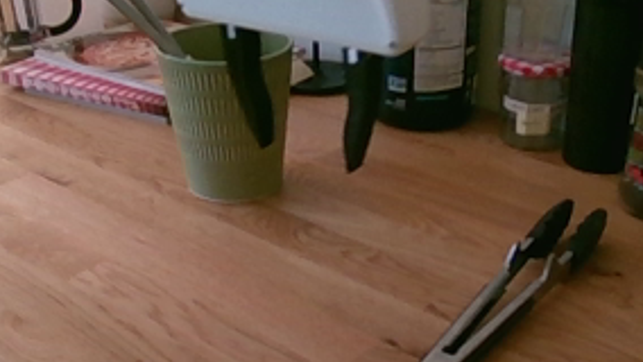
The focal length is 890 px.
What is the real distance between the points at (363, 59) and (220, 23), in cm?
12.7
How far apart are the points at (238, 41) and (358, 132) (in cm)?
11.2
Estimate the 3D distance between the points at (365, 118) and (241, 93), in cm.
10.5
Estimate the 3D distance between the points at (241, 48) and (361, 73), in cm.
10.5
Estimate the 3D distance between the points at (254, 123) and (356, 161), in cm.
9.0
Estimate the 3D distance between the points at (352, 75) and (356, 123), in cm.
3.8
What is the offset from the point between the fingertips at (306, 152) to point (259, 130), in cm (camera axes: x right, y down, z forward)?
-3.7, -1.9, 0.9
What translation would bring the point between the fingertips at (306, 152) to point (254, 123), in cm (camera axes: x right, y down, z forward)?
-4.0, -2.3, 0.3
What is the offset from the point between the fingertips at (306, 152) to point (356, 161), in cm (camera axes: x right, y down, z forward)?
3.8, 1.0, -2.7
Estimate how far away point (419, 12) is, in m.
0.568
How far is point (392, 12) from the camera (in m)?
0.547
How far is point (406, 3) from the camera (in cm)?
55.4
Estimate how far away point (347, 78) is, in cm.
60.4
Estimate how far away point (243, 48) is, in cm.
64.9
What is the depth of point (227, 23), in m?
0.648
